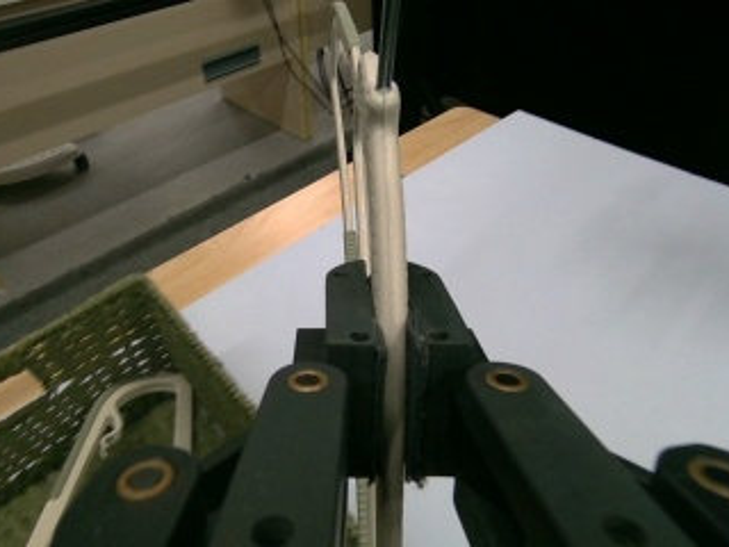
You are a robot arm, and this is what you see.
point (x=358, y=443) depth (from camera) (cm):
8.2
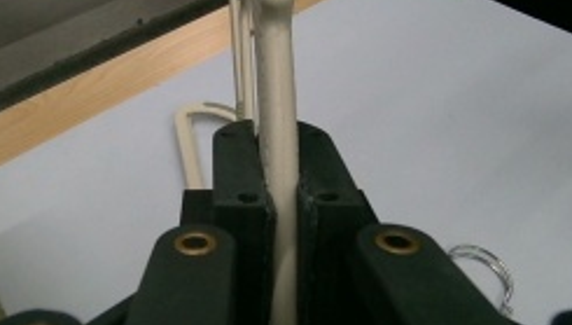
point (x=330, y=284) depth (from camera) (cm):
8.5
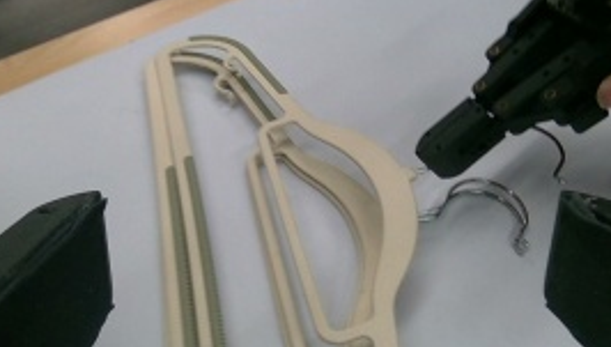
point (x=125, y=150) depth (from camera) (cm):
34.1
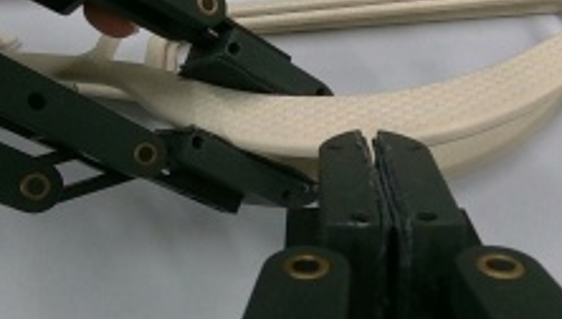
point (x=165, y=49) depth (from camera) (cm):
20.1
